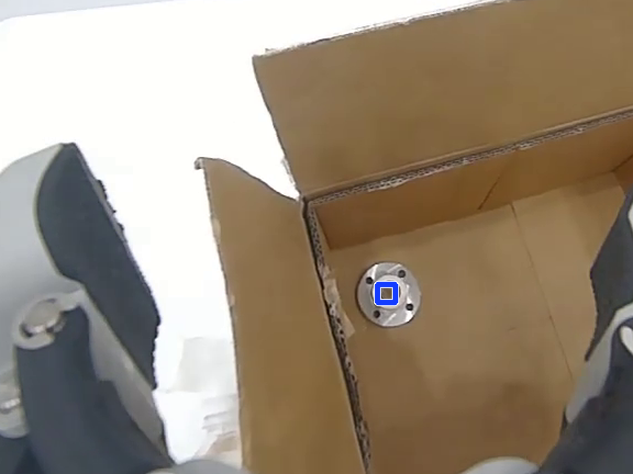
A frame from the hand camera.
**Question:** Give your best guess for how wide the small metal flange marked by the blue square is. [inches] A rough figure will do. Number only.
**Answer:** 2

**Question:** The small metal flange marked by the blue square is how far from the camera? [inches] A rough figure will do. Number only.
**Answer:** 19

